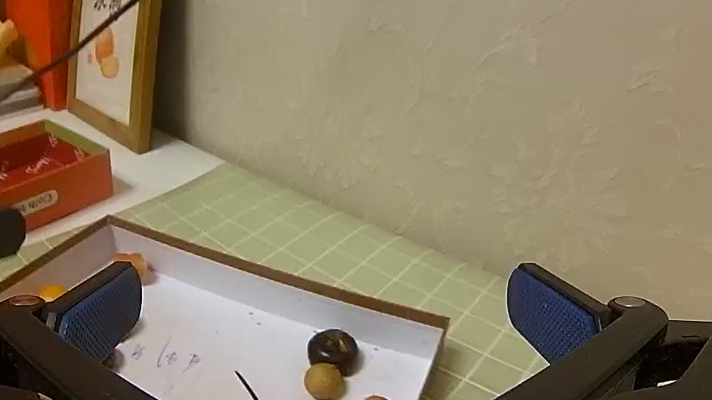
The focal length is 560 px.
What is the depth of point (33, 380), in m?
0.069
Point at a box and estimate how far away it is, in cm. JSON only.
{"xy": [66, 184], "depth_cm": 57.0}
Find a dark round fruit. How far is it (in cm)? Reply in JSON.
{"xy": [332, 346], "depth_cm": 38.9}
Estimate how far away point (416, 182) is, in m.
0.583
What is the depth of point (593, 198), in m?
0.462
